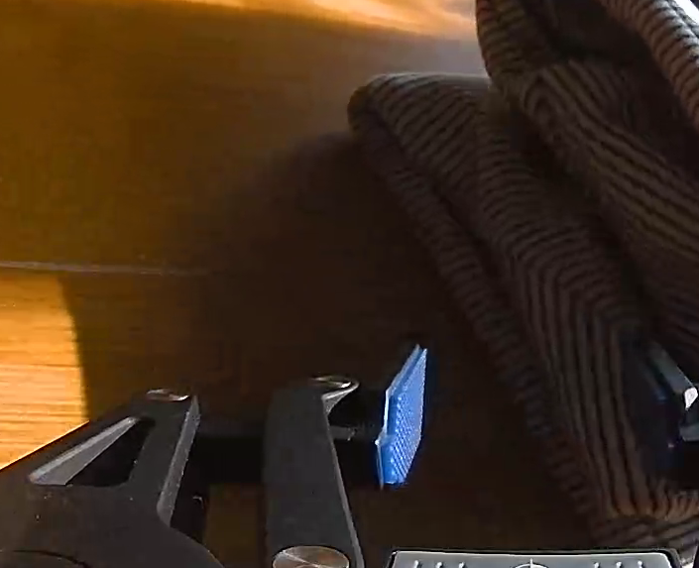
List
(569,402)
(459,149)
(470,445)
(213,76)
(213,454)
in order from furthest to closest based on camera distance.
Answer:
(213,76) → (459,149) → (470,445) → (569,402) → (213,454)

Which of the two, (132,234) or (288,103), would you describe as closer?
(132,234)

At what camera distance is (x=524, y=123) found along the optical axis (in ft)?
0.666

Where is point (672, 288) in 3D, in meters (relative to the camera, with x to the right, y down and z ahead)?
(0.071, 0.002, 0.154)

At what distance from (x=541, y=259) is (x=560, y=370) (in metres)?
0.031

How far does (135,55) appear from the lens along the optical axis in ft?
0.759

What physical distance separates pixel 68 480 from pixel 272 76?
193 mm

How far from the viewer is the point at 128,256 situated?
0.617ft

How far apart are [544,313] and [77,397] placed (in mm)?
113

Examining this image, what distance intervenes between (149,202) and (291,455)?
128 millimetres

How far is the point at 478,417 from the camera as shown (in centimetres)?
19.5

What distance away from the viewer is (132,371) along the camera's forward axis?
0.557 feet

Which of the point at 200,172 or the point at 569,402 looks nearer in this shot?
the point at 569,402

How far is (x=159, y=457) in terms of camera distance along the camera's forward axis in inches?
3.42

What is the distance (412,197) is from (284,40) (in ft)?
0.298

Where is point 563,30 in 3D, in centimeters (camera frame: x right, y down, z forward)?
(5.8, -7.0, 19.0)

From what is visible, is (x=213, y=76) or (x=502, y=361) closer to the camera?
(x=502, y=361)

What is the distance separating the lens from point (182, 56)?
0.787 feet

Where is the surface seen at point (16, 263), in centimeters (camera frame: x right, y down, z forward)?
(-8.5, -0.2, 17.4)

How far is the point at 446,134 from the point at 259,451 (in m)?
0.141

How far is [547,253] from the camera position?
183 millimetres

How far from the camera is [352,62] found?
10.74 inches

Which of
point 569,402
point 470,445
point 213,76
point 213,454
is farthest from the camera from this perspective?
point 213,76
